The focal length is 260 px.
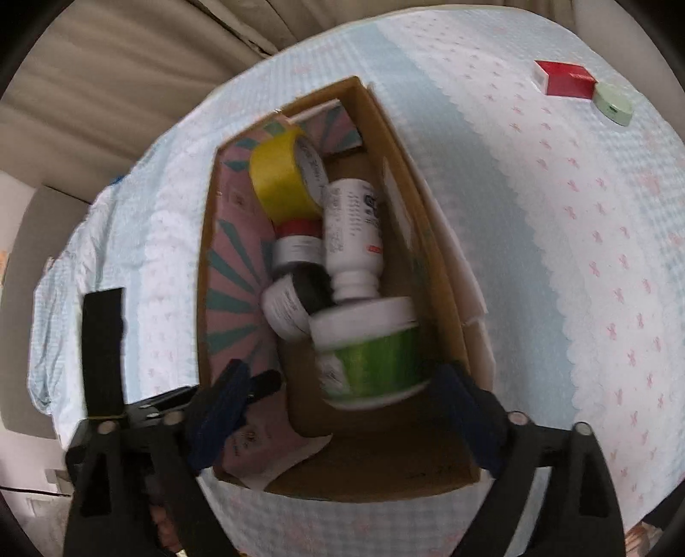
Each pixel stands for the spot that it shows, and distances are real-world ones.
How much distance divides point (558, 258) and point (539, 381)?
0.358ft

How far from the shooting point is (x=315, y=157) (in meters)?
0.25

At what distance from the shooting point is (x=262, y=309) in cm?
24.1

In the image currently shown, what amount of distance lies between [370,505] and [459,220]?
27.7 centimetres

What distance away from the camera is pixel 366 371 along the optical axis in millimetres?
154

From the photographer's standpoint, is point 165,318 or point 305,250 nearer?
point 305,250

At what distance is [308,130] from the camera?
233 millimetres

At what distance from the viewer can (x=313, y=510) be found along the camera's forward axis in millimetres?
199

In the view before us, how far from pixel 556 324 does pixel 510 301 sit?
4.9cm

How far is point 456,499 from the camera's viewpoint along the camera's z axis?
0.513 ft

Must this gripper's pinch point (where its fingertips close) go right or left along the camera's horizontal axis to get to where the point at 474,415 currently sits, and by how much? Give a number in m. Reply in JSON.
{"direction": "right", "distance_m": 0.043}

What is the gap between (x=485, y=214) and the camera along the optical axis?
0.21 metres

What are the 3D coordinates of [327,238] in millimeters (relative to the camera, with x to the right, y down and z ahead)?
(-12, -43, 210)

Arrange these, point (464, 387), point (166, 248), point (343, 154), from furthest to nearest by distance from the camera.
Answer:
point (166, 248)
point (343, 154)
point (464, 387)

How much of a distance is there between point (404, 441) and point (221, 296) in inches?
7.12

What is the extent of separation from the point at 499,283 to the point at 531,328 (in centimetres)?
4.8

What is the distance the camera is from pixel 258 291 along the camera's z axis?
0.24 metres

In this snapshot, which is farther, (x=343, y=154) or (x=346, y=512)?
(x=343, y=154)

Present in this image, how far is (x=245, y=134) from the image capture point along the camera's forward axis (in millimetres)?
221

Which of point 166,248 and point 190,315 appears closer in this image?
point 190,315

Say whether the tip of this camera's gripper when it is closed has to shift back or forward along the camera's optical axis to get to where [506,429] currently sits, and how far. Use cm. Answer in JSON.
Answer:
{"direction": "back", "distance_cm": 6.7}

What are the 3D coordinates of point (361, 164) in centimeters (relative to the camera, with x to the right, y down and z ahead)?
(2.1, -14.0, 26.5)

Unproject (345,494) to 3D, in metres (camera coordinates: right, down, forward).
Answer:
(0.002, 0.107, 0.109)

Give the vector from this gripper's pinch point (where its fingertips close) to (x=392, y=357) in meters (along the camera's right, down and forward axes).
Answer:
(0.029, 0.003, 0.025)

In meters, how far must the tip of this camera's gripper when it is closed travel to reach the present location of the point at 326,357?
0.04

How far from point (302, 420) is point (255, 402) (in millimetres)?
53

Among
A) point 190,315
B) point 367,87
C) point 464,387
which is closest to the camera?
point 464,387
